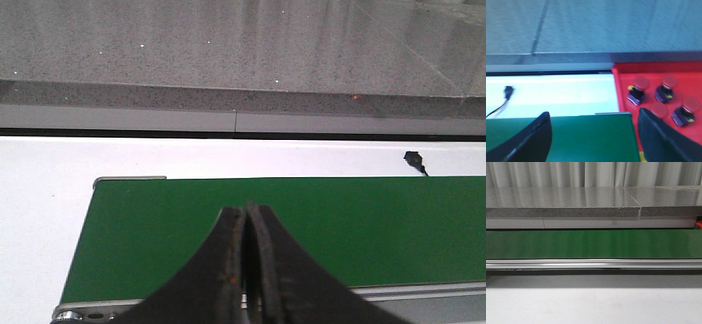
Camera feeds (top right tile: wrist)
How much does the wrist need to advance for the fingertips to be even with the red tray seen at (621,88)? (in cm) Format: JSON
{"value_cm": 32.2}
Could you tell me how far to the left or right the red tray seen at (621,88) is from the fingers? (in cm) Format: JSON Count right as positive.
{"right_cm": 7.3}
